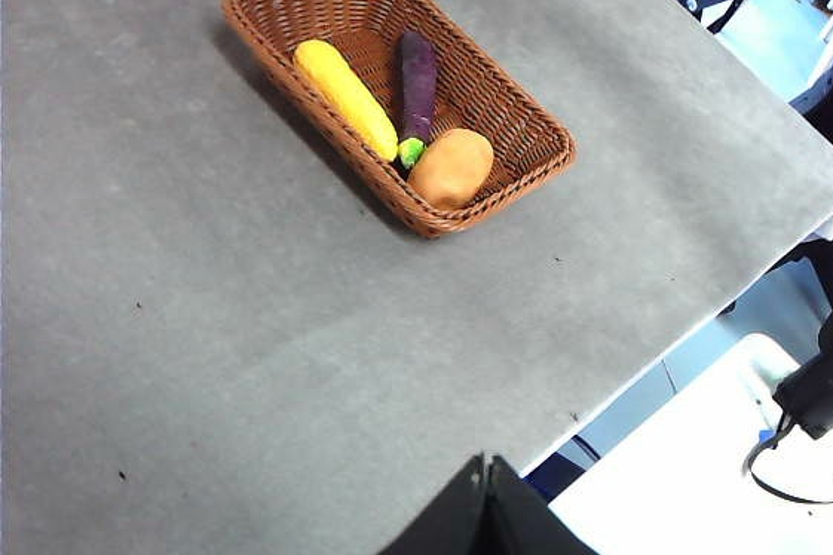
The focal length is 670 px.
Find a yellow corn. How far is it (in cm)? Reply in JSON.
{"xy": [318, 60], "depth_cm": 58.8}
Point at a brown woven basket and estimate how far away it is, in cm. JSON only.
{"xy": [364, 18], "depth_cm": 67.5}
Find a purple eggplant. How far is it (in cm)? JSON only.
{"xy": [417, 52], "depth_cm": 64.9}
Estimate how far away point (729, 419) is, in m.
0.600
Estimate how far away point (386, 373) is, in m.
0.501
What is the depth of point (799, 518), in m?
0.570
